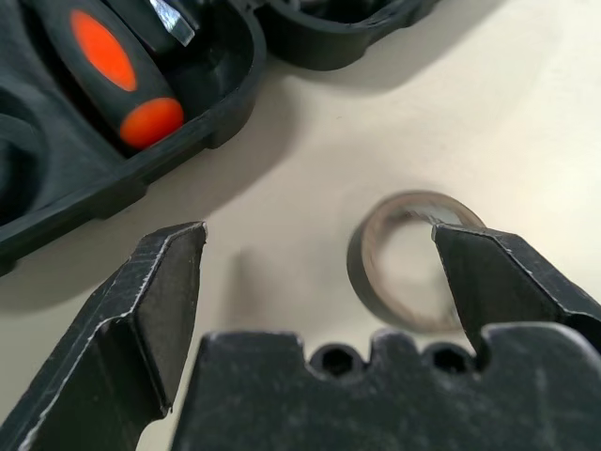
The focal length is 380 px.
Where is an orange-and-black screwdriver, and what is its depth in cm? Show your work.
Location: (111, 66)
Edges: (78, 83), (137, 40)
Size in the image = √((137 - 78)² + (83 - 40)²) = 73 px
Real size ≈ 2.3 cm
Distance from the camera = focal length × real size / size in the image = 380 × 2.3 / 73 = 12.0 cm
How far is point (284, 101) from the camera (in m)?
0.14
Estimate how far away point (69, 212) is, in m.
0.10
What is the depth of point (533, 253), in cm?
7.3
